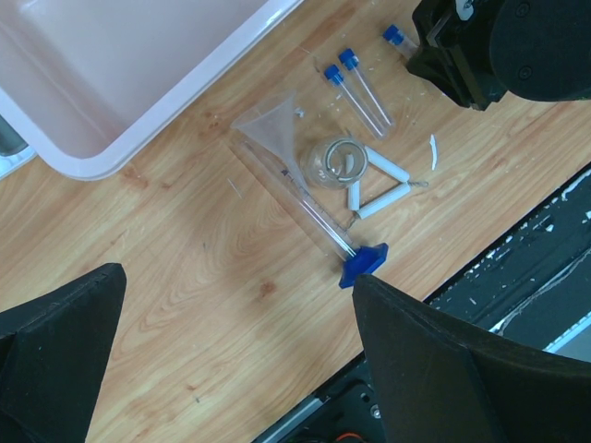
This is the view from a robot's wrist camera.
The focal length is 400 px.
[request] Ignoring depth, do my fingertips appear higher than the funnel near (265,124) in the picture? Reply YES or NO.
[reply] NO.
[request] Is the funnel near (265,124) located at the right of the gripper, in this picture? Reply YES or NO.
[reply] YES.
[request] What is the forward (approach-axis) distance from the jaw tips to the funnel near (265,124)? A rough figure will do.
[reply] Approx. 8 inches.
